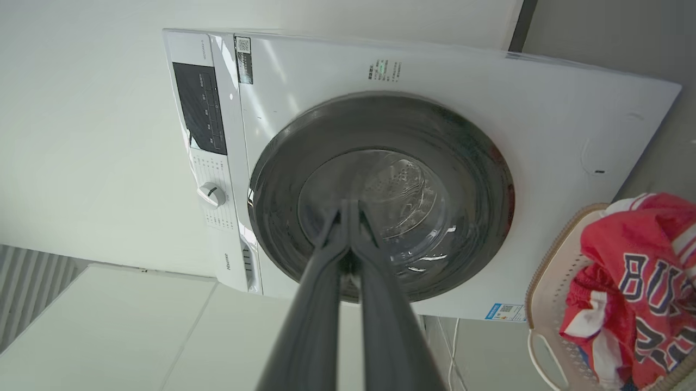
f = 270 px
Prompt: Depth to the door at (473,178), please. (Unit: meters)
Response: 0.442

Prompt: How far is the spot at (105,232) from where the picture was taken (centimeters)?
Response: 133.9

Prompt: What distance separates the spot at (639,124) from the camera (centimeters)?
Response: 41.8

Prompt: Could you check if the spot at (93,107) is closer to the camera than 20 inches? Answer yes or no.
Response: No

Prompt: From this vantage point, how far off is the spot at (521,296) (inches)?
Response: 25.4

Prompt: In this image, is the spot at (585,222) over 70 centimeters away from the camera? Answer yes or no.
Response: No

